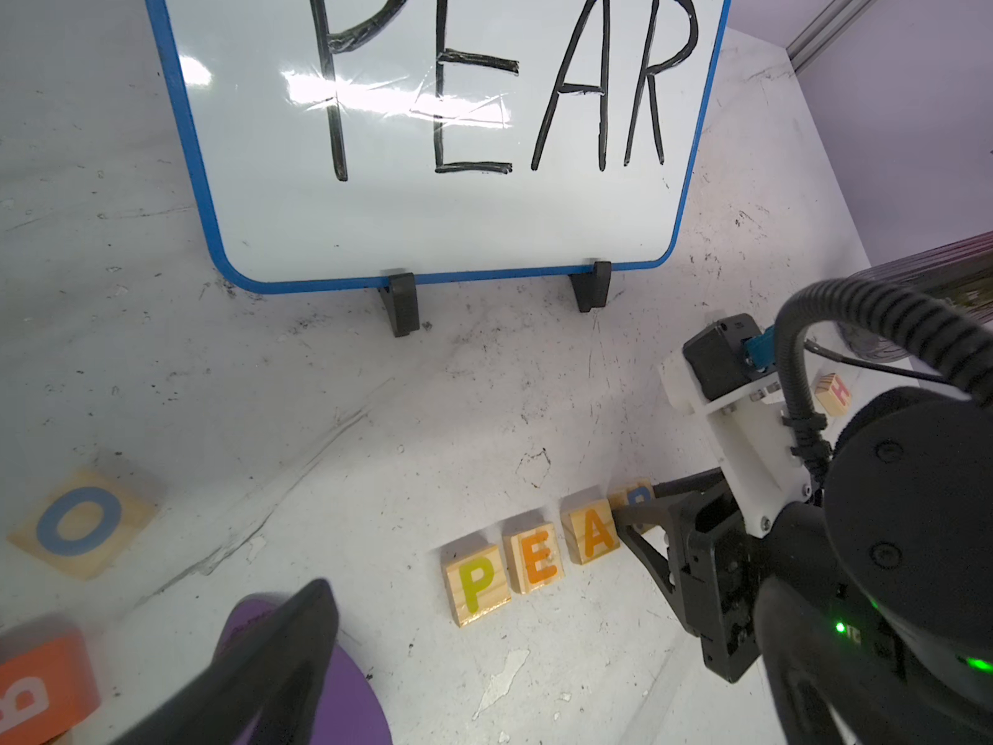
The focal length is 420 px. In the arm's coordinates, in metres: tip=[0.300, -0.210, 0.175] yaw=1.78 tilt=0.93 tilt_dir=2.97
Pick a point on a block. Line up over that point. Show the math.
Block: pixel (476, 578)
Spot straight below the gripper: (423, 566)
Gap right in the picture ≈ 0.025 m
Gap up in the picture ≈ -0.005 m
Picture right, in the arm's axes = (cos(yaw), sin(yaw)) = (cos(1.78), sin(1.78)) = (-0.208, 0.978)
Picture up, in the arm's axes = (-sin(yaw), cos(yaw)) = (-0.978, -0.208)
Move = gap right × picture right + gap up × picture up = 0.025 × (-0.208, 0.978) + (-0.005) × (-0.978, -0.208) = (0.000, 0.025) m
New position = tip + move = (0.300, -0.210) + (0.000, 0.025) = (0.300, -0.185) m
Distance to move = √(0.000² + 0.025²) = 0.025 m
Lined up already (within 0.02 m)? 0.025 ≥ 0.02, so no
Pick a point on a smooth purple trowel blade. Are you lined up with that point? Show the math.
Smooth purple trowel blade: pixel (348, 720)
Spot straight below the gripper: (423, 566)
Gap right in the picture ≈ -0.030 m
Gap up in the picture ≈ -0.054 m
Picture right, in the arm's axes = (cos(yaw), sin(yaw)) = (cos(1.78), sin(1.78)) = (-0.208, 0.978)
Picture up, in the arm's axes = (-sin(yaw), cos(yaw)) = (-0.978, -0.208)
Move = gap right × picture right + gap up × picture up = -0.030 × (-0.208, 0.978) + (-0.054) × (-0.978, -0.208) = (0.059, -0.018) m
New position = tip + move = (0.300, -0.210) + (0.059, -0.018) = (0.359, -0.228) m
Distance to move = √(0.059² + (-0.018)²) = 0.062 m
Lined up (within 0.02 m)? 0.062 ≥ 0.02, so no
